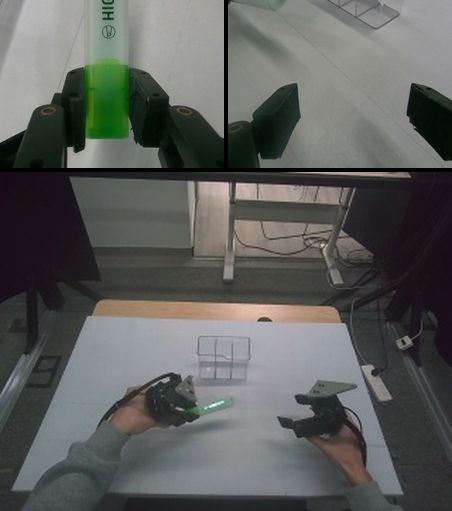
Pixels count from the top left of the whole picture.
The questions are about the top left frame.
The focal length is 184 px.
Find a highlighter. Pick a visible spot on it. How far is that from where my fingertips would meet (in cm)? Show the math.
Where the fingertips would meet: at (102, 93), depth ~ 10.8 cm
Highlighter: at (106, 54), depth ~ 8.8 cm
Ahead = object depth - fingertip depth = 8.8 - 10.8 = -2.0 cm
Right of the fingertips ~ 0.2 cm
Down from the fingertips ~ -1.8 cm
Straight-line distance = sqrt(ahead**2 + right**2 + down**2) = sqrt((-2.0)**2 + 0.2**2 + (-1.8)**2) = 2.7 cm
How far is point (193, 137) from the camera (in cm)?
6.4
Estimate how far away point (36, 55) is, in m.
0.174
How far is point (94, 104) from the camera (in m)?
0.088
